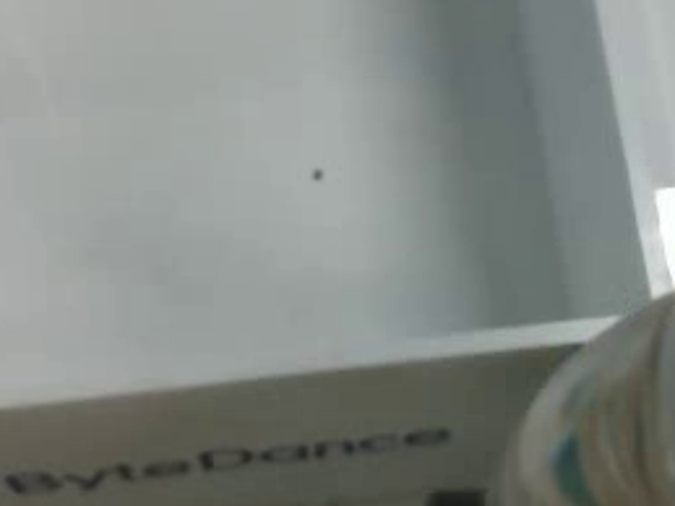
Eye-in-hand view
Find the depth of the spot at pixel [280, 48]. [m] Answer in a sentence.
The spot at pixel [280, 48] lies at roughly 0.337 m from the camera.
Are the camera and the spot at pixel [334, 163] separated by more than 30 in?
no
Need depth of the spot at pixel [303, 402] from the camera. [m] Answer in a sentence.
The range from the camera to the spot at pixel [303, 402] is 0.244 m.
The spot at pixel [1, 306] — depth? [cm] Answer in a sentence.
Measured from the camera, the spot at pixel [1, 306] is 31.6 cm away.
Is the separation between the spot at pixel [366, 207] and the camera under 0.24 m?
no
